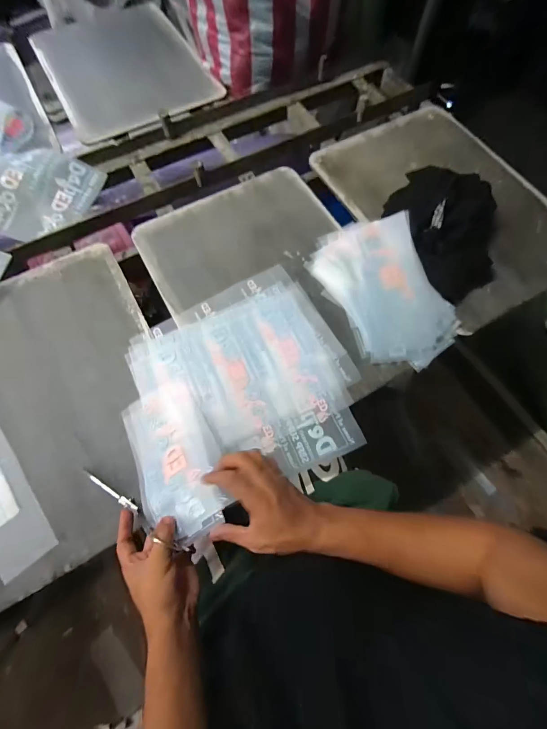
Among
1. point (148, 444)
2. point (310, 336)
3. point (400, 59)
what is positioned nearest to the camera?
point (148, 444)

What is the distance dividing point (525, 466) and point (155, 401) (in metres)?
1.50

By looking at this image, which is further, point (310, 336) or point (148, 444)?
point (310, 336)

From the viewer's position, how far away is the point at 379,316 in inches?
22.64

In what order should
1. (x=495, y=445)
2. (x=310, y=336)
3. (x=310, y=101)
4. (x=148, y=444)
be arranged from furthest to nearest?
(x=495, y=445) → (x=310, y=101) → (x=310, y=336) → (x=148, y=444)

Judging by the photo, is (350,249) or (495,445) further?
(495,445)

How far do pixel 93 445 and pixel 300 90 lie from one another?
3.398 ft

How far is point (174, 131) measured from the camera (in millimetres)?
811

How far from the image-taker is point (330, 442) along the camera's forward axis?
51.9 cm

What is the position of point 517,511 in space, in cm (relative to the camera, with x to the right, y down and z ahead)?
(99.3, 59.8, 126.9)

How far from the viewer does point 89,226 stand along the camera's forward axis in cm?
71.6

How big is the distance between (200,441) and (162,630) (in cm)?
22.8

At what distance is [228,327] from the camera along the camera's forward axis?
0.60 meters

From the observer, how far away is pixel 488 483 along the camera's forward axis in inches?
50.34

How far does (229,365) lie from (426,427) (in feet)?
3.33

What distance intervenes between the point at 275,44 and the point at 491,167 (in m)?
0.61

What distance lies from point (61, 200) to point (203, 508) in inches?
31.71

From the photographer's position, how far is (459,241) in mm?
589

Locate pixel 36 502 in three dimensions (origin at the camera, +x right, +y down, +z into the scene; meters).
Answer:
(-0.379, 0.221, 0.499)

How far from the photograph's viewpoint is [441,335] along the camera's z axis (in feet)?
1.90

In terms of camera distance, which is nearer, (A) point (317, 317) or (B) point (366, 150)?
(A) point (317, 317)

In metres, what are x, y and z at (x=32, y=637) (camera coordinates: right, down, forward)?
(-0.835, 0.945, 1.079)

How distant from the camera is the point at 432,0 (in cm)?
145.2
